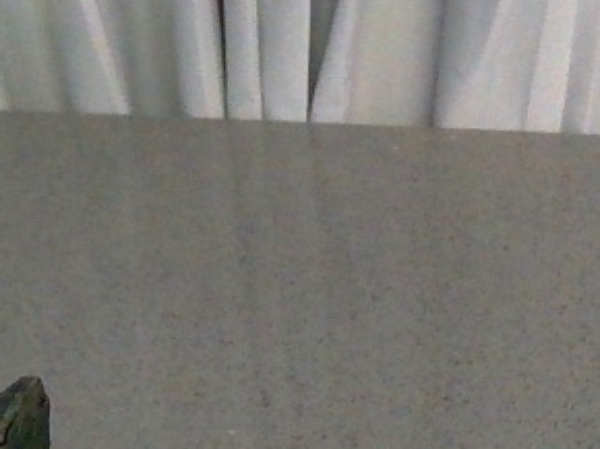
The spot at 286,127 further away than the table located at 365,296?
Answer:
yes
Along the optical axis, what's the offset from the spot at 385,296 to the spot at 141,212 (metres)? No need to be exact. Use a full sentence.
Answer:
Relative to the spot at 385,296, the spot at 141,212 is further back by 0.10 meters.
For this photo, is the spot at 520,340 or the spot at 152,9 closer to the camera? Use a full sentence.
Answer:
Comparing how far the spot at 520,340 and the spot at 152,9 are from the camera, the nearer is the spot at 520,340.
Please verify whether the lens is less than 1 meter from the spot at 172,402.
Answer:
yes
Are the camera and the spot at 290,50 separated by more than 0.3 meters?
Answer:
yes
